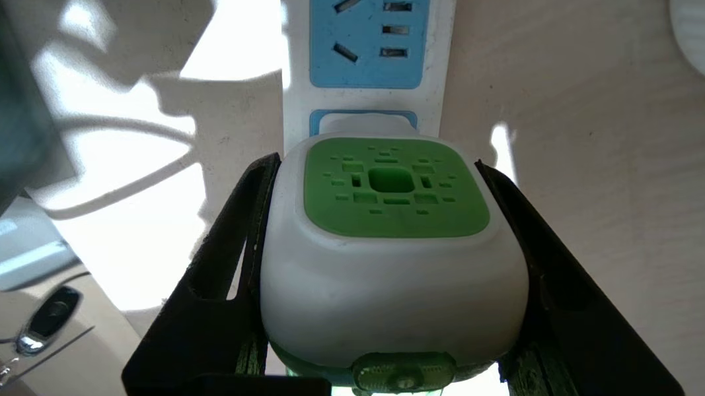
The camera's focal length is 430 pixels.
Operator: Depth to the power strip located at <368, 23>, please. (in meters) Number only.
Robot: 0.139
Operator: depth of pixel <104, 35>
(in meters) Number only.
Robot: 0.147
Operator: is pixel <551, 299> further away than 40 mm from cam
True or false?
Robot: true
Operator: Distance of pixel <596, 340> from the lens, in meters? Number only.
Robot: 0.069
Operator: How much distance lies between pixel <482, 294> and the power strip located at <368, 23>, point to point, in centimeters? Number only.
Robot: 9.9
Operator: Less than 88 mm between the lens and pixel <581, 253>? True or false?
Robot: false
